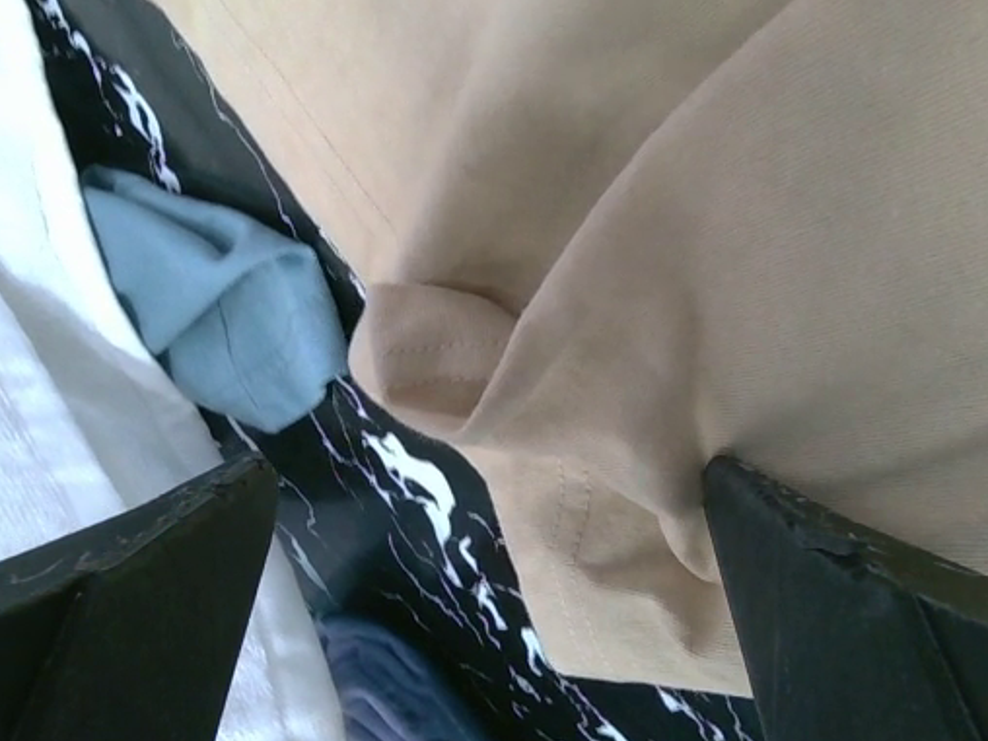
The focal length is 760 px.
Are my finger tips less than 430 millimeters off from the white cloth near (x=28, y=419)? Yep
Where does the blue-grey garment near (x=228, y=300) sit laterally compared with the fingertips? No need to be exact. The off-center distance of the blue-grey garment near (x=228, y=300) from the gripper centerline is 87 millimeters left.
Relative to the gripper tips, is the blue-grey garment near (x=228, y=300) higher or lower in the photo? In the photo, the blue-grey garment near (x=228, y=300) appears higher than the gripper tips.
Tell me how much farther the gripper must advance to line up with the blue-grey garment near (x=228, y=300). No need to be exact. For the fingertips to be even with the blue-grey garment near (x=228, y=300), the arm must advance 96 millimeters.
